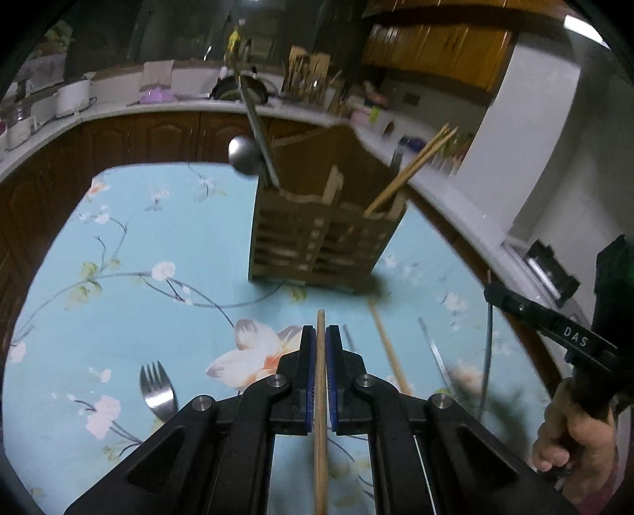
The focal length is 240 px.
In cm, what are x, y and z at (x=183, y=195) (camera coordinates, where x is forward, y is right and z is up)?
(38.1, -24.1, 13.5)

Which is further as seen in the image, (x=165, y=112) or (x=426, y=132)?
(x=426, y=132)

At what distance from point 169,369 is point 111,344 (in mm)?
74

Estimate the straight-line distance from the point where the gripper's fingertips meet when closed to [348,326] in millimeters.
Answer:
169

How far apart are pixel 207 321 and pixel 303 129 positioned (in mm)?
1193

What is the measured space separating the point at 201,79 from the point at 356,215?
1.654 m

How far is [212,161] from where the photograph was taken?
3.626 feet

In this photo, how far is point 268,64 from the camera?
119.2 cm

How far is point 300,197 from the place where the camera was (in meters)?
0.229

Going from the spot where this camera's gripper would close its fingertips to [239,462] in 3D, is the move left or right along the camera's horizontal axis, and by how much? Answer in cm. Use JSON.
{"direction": "left", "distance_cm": 1.8}

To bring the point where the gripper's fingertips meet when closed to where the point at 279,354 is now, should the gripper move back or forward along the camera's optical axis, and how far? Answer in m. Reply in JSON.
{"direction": "forward", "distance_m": 0.110}

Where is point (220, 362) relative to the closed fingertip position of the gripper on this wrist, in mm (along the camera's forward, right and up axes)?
(83, -95, -53)

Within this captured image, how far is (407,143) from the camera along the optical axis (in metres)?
1.300

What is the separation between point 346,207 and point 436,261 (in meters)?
0.312

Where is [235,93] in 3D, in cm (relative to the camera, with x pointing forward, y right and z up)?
(96.8, -42.3, 90.4)

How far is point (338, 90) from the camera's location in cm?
134.7

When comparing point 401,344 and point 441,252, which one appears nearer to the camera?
point 401,344

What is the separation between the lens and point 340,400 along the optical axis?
0.071 metres

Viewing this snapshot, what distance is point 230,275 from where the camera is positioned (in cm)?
29.3

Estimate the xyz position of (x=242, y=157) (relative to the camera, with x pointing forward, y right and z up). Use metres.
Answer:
(0.179, -0.062, 0.093)

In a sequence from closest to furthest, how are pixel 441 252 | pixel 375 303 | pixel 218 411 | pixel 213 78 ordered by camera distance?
pixel 218 411, pixel 375 303, pixel 441 252, pixel 213 78

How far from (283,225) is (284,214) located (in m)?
0.014

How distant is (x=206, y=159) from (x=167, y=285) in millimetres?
1095

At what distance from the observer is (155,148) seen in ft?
3.038

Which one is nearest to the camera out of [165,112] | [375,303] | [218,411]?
[218,411]

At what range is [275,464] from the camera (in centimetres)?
16.1

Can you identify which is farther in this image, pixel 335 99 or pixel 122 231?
pixel 335 99
